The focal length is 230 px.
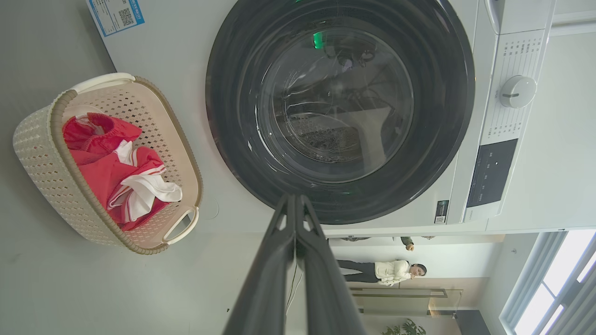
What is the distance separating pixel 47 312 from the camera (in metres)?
0.333

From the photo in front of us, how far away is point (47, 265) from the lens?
34.3 centimetres

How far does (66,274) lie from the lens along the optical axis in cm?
36.8
